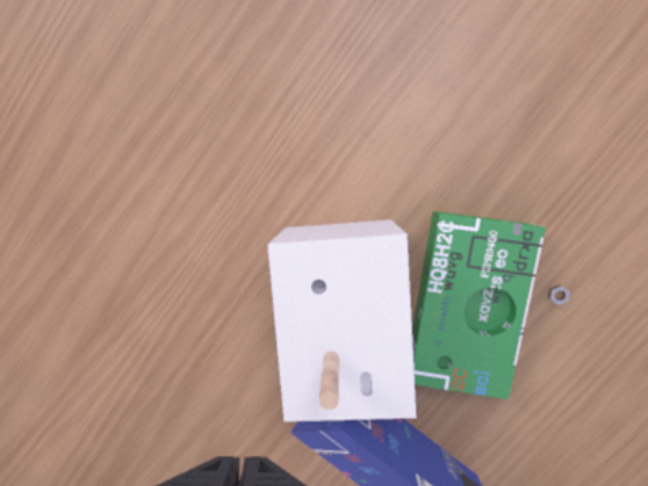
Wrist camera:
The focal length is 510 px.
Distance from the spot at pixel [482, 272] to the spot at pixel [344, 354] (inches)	3.8
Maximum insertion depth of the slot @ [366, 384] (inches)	0.2
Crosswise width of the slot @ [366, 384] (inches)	0.2
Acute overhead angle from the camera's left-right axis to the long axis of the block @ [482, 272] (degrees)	82
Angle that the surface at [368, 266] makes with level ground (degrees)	0
